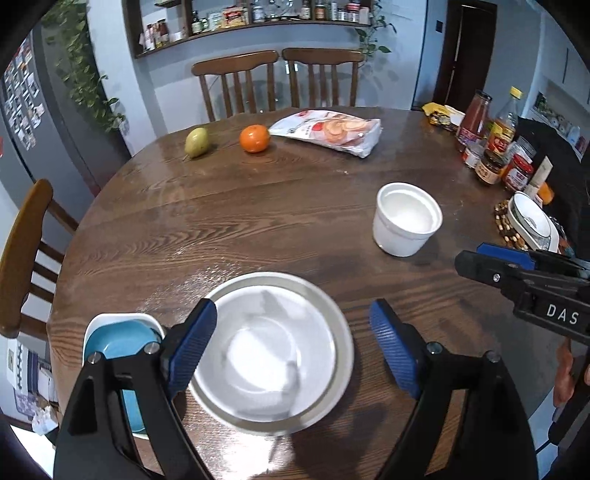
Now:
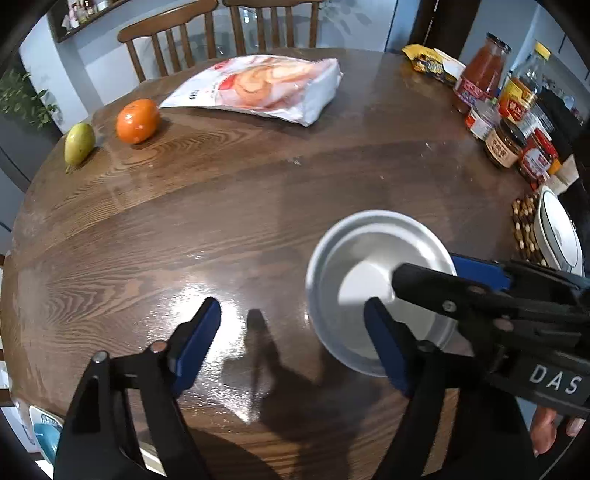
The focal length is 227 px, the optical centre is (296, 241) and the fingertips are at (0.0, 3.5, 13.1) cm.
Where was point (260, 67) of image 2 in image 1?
[336, 120]
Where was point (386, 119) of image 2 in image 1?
[410, 156]
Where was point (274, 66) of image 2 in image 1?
[345, 120]
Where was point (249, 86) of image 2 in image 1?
[332, 131]
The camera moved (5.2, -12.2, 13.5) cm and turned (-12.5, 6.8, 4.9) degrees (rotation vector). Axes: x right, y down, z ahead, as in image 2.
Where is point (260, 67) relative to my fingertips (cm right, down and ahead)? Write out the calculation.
Match in image 1: (336, 120)
Lens distortion: too large to triangulate
Depth by eye ≈ 20.0 cm
Right of the camera ≈ -4.1 cm
Down from the camera ≈ -20.0 cm
Offset = (right, down, depth) − fingertips = (-4.1, -20.0, 20.0) − (0.0, 3.5, 13.1) = (-4.1, -23.5, 6.9) cm
Would the fingertips close on that exact spot? no
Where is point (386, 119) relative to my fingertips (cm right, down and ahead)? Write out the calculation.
Match in image 1: (410, 156)
Lens distortion: too large to triangulate
Depth by eye ≈ 24.4 cm
Right of the camera ≈ 11.5 cm
Down from the camera ≈ -15.8 cm
Offset = (right, down, depth) − fingertips = (11.5, -15.8, 24.4) − (0.0, 3.5, 13.1) = (11.5, -19.3, 11.3) cm
Would the fingertips close on that exact spot? no
